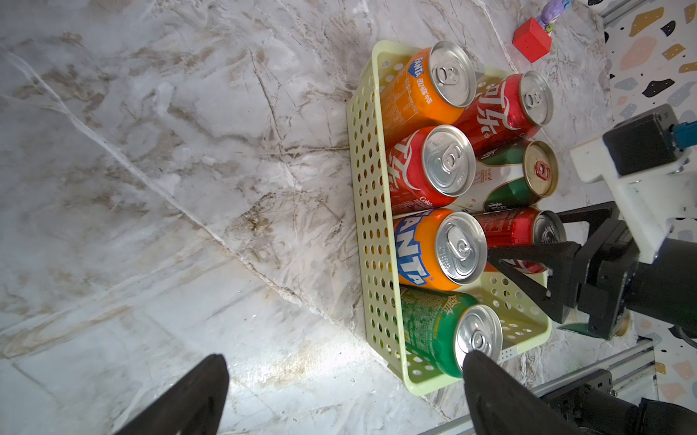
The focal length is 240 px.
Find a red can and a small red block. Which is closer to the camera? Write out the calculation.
Red can: at (512, 111), depth ≈ 24.5 cm
Small red block: at (531, 38), depth ≈ 41.7 cm
Depths: 24.5 < 41.7
Closer to the camera: red can
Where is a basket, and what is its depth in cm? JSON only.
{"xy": [526, 323], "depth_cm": 29.9}
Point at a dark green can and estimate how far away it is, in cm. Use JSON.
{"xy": [451, 325], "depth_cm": 18.9}
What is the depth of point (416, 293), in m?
0.231
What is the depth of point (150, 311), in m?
0.208
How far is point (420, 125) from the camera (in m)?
0.224
